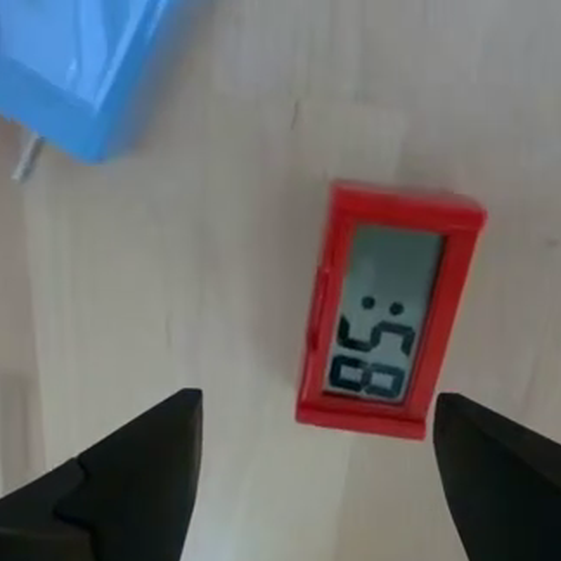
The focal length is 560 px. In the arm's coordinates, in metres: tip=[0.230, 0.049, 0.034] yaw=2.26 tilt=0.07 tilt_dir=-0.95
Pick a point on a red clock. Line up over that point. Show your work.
Red clock: pixel (386, 310)
Where the gripper would land: (314, 346)
Error right in the picture ≈ 0.018 m
Error up in the picture ≈ 0.010 m
Picture right, in the arm's axes = (cos(yaw), sin(yaw)) = (cos(2.26), sin(2.26)) = (-0.636, 0.772)
Picture up, in the arm's axes = (-sin(yaw), cos(yaw)) = (-0.772, -0.636)
Move = error right × picture right + error up × picture up = 0.018 × (-0.636, 0.772) + 0.010 × (-0.772, -0.636) = (-0.019, 0.008) m
Goal = tip + move = (0.230, 0.049) + (-0.019, 0.008) = (0.211, 0.057) m
Length of the move = √((-0.019)² + 0.008²) = 0.021 m
Lined up before the move (within 0.02 m)? 0.021 ≥ 0.02, so no
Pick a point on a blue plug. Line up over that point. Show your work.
Blue plug: pixel (44, 70)
Where the gripper would land: (314, 346)
Error right in the picture ≈ -0.054 m
Error up in the picture ≈ 0.064 m
Picture right, in the arm's axes = (cos(yaw), sin(yaw)) = (cos(2.26), sin(2.26)) = (-0.636, 0.772)
Picture up, in the arm's axes = (-sin(yaw), cos(yaw)) = (-0.772, -0.636)
Move = error right × picture right + error up × picture up = -0.054 × (-0.636, 0.772) + 0.064 × (-0.772, -0.636) = (-0.015, -0.082) m
Goal = tip + move = (0.230, 0.049) + (-0.015, -0.082) = (0.215, -0.033) m
Length of the move = √((-0.015)² + (-0.082)²) = 0.083 m
Lined up before the move (within 0.02 m)? 0.083 ≥ 0.02, so no
